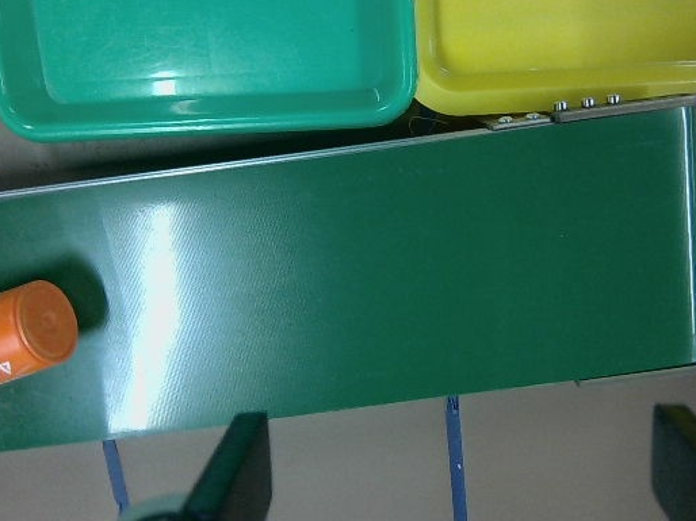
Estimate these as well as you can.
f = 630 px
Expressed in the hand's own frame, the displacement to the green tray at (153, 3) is 168 millimeters to the left, 149 millimeters up and 238 millimeters forward.
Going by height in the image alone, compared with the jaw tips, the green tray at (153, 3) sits higher.
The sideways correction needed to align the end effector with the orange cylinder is 213 millimeters to the left.
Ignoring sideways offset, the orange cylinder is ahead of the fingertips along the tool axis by 165 millimeters.
